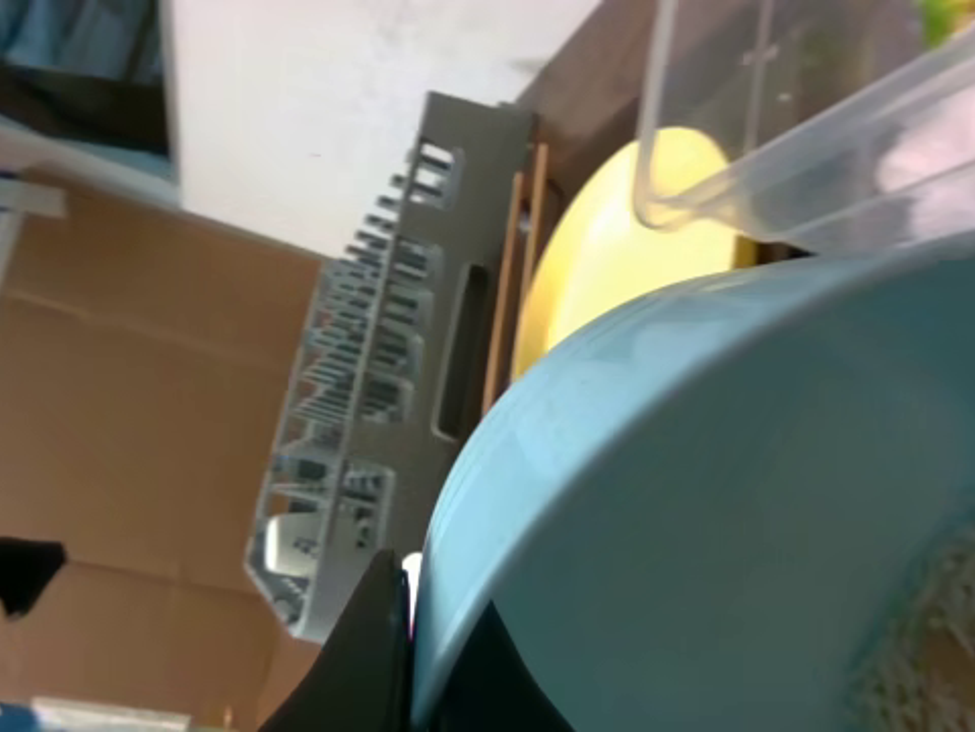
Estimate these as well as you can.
[request] Robot, how far forward along the gripper's axis is the yellow plate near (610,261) from your fingertips? Reply in plain English.
[reply] 29.5 cm ahead.
[request] Quick one: is the yellow plate leftward of the tool tip?
[reply] no
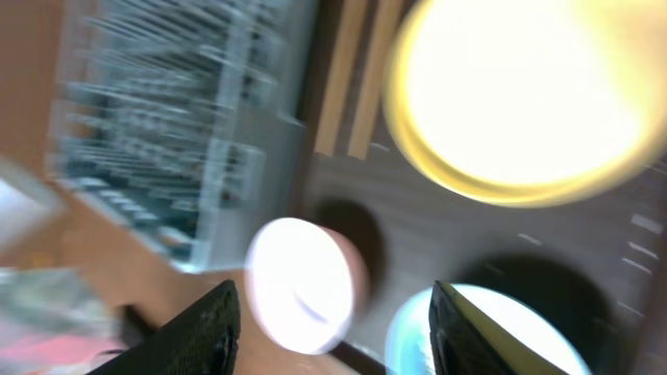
[request] Robot, how far forward along the gripper's axis is the yellow plate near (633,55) from your fingertips? Reply in plain English.
[reply] 14.9 cm ahead.
[request] Quick one: is the yellow plate leftward of the tool tip?
[reply] no
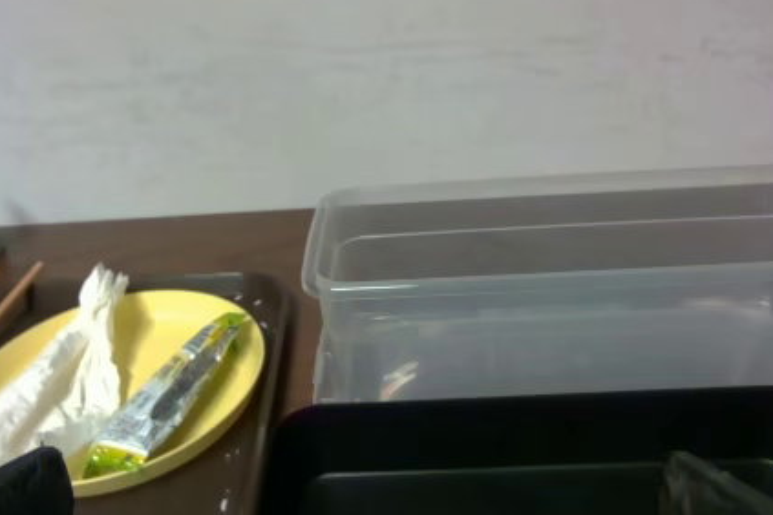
[request] Robot, how far forward along the gripper's axis is the yellow plate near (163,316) from your fingertips? Reply in plain English.
[reply] 30.3 cm ahead.
[request] Quick one: is the black tray near (452,506) leftward of the tool tip?
[reply] no
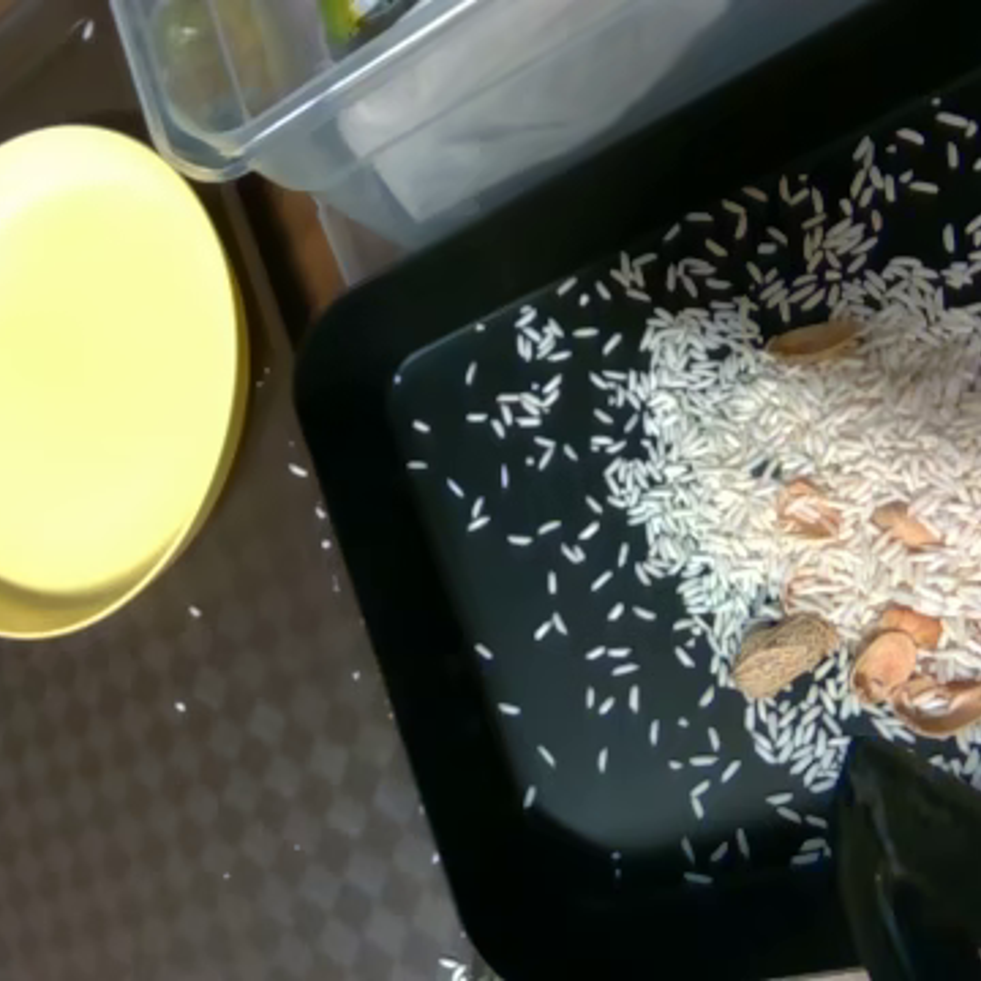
[request] Robot, how far forward along the gripper's axis is the yellow plate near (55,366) from your fingertips? Reply in plain English.
[reply] 24.8 cm ahead.
[request] Quick one: is the yellow plate leftward of the tool tip?
[reply] yes
